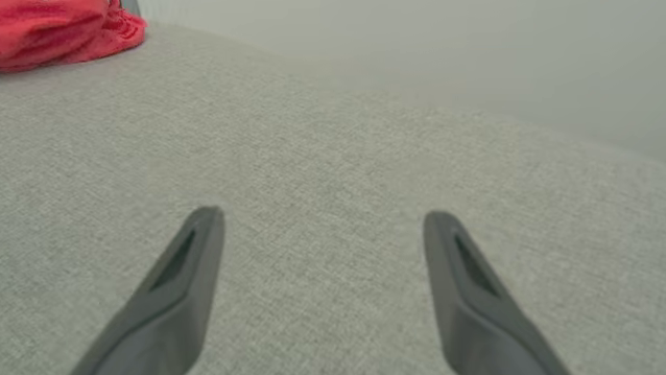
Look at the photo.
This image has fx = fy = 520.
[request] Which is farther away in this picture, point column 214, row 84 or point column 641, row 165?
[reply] Point column 214, row 84.
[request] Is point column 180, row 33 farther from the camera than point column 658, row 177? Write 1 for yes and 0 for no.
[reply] 1
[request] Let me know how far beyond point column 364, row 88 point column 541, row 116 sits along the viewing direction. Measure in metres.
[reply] About 0.230 metres.
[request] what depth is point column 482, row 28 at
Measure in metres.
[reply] About 0.583 metres.
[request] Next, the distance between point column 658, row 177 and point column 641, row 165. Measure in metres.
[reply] About 0.012 metres.
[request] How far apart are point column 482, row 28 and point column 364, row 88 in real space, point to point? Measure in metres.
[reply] About 0.295 metres.
